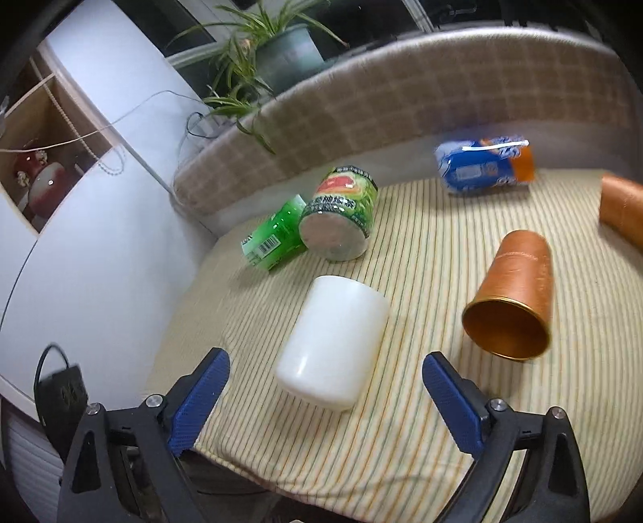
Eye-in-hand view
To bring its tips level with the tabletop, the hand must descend 98 millimeters.
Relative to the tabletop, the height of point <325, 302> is 69 millimeters.
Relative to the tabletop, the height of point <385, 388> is 0 millimeters.
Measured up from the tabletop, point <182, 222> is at 94 millimeters.
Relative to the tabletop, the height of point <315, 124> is 128 millimeters.
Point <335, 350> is 57 millimeters above the tabletop.
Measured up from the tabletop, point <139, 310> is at 72 millimeters.
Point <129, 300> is 105 millimeters above the tabletop.
